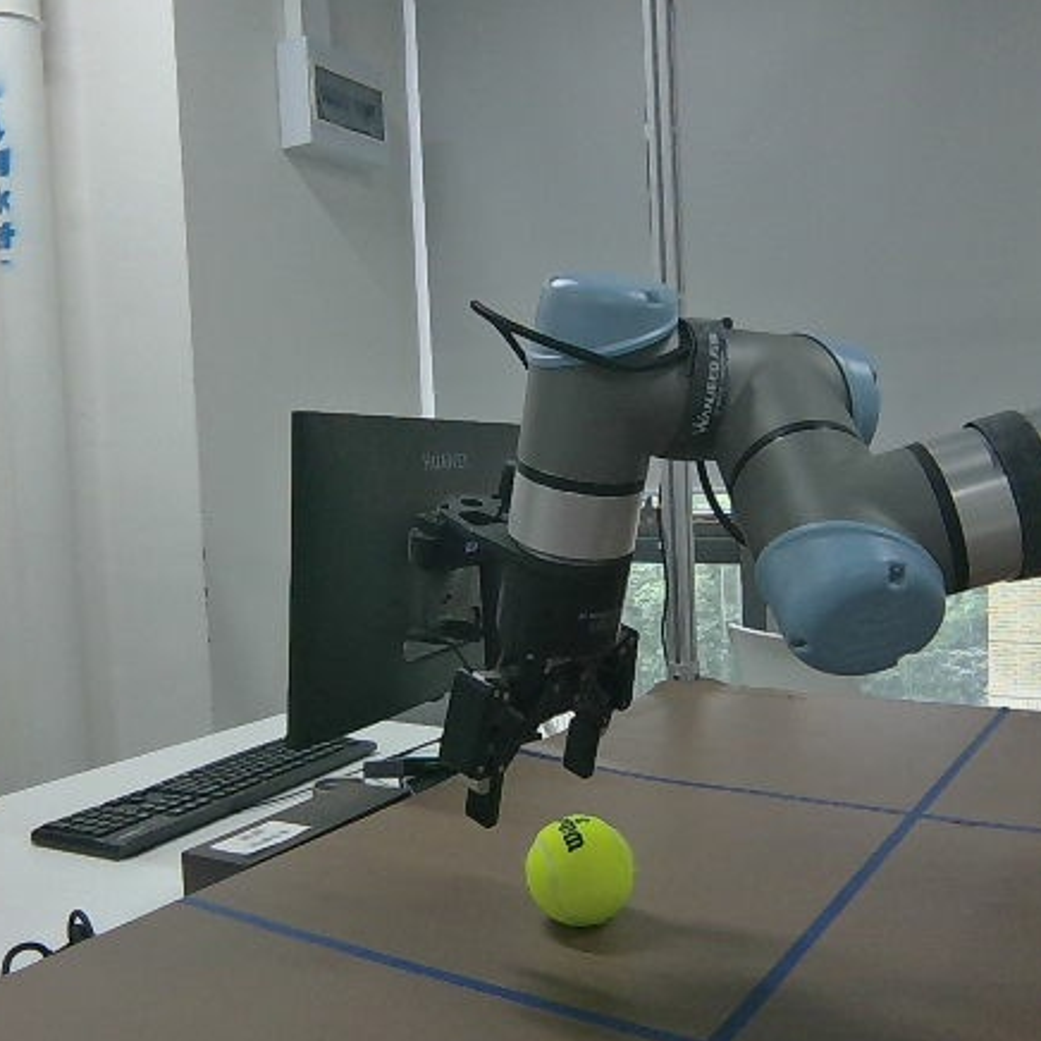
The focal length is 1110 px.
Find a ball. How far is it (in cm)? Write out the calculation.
Position in the image: (578, 867)
Edges: (580, 815), (580, 925)
Size in the image = 925 - 815 = 110 px
True size ≈ 6.5 cm
Distance = focal length · true size / size in the image = 1110 · 6.5 / 110 = 65.6 cm
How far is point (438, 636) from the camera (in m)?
1.245
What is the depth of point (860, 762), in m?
1.027
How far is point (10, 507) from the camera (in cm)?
244.2
